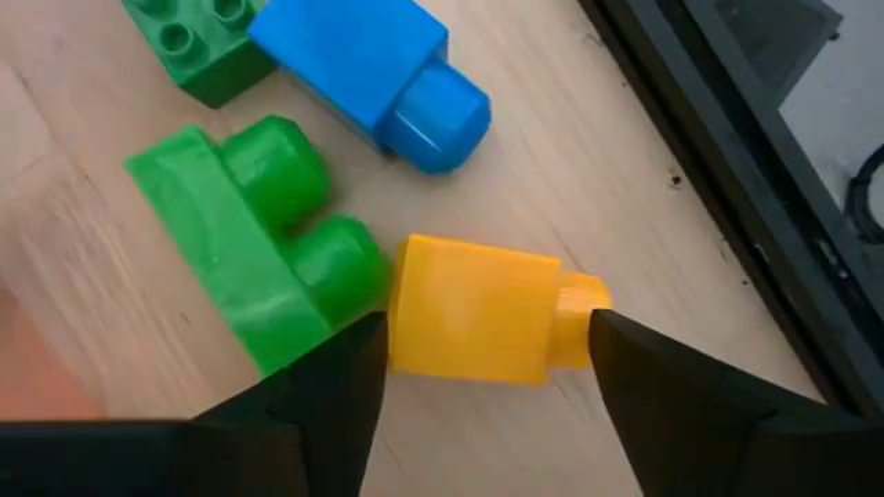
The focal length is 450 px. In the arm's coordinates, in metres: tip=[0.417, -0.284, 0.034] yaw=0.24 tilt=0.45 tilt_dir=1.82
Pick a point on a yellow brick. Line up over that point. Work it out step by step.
Yellow brick: pixel (475, 311)
Where the gripper would land: (487, 326)
Offset right in the picture ≈ -0.003 m
Offset up in the picture ≈ 0.004 m
Picture right, in the arm's axes = (cos(yaw), sin(yaw)) = (cos(0.24), sin(0.24)) = (0.971, 0.238)
Picture up, in the arm's axes = (-sin(yaw), cos(yaw)) = (-0.238, 0.971)
Move = offset right × picture right + offset up × picture up = -0.003 × (0.971, 0.238) + 0.004 × (-0.238, 0.971) = (-0.004, 0.003) m
New position = tip + move = (0.417, -0.284) + (-0.004, 0.003) = (0.413, -0.281) m
Length of the move = √((-0.004)² + 0.003²) = 0.005 m
Lined up before the move (within 0.02 m)? 0.005 < 0.02, so yes
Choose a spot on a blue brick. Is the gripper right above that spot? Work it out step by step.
Blue brick: pixel (373, 69)
Where the gripper would land: (487, 326)
Offset right in the picture ≈ -0.028 m
Offset up in the picture ≈ 0.059 m
Picture right, in the arm's axes = (cos(yaw), sin(yaw)) = (cos(0.24), sin(0.24)) = (0.971, 0.238)
Picture up, in the arm's axes = (-sin(yaw), cos(yaw)) = (-0.238, 0.971)
Move = offset right × picture right + offset up × picture up = -0.028 × (0.971, 0.238) + 0.059 × (-0.238, 0.971) = (-0.041, 0.051) m
New position = tip + move = (0.417, -0.284) + (-0.041, 0.051) = (0.376, -0.233) m
Length of the move = √((-0.041)² + 0.051²) = 0.065 m
Lined up (within 0.02 m)? 0.065 ≥ 0.02, so no
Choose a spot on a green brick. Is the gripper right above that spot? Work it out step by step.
Green brick: pixel (256, 236)
Where the gripper would land: (487, 326)
Offset right in the picture ≈ -0.055 m
Offset up in the picture ≈ 0.021 m
Picture right, in the arm's axes = (cos(yaw), sin(yaw)) = (cos(0.24), sin(0.24)) = (0.971, 0.238)
Picture up, in the arm's axes = (-sin(yaw), cos(yaw)) = (-0.238, 0.971)
Move = offset right × picture right + offset up × picture up = -0.055 × (0.971, 0.238) + 0.021 × (-0.238, 0.971) = (-0.058, 0.007) m
New position = tip + move = (0.417, -0.284) + (-0.058, 0.007) = (0.359, -0.277) m
Length of the move = √((-0.058)² + 0.007²) = 0.058 m
Lined up (within 0.02 m)? 0.058 ≥ 0.02, so no
